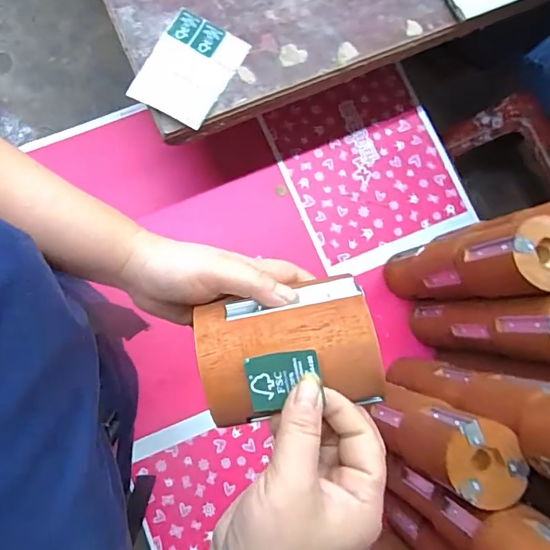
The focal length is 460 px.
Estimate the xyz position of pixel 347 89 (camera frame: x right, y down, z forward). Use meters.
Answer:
(0.121, -0.333, 0.832)

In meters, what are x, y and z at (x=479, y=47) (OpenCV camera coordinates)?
(0.494, -0.575, 1.219)

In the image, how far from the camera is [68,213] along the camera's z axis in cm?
27.5

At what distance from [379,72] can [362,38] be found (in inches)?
10.36

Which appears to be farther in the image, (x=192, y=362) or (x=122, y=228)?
(x=192, y=362)

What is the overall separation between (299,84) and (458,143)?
2.238 feet

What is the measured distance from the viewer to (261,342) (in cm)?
26.8

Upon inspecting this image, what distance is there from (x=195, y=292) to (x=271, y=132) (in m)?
0.587

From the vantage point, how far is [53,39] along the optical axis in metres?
1.180

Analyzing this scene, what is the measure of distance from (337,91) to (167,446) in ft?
2.175

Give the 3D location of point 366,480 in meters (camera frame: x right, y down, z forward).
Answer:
(0.040, 0.096, 0.242)

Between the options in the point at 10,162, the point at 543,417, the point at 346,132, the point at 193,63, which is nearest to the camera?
the point at 10,162

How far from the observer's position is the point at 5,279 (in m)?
0.183

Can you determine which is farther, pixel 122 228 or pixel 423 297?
pixel 423 297

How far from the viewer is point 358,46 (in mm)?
596

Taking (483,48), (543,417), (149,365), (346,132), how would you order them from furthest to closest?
(483,48), (346,132), (149,365), (543,417)

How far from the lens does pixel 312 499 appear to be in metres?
0.221

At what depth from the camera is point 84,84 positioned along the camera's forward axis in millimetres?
1248

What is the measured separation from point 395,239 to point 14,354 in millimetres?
725

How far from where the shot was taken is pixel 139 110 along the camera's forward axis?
75.9 cm

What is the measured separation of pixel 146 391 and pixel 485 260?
0.500 metres

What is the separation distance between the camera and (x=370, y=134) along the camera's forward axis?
84.5 cm

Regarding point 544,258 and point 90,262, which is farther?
point 544,258
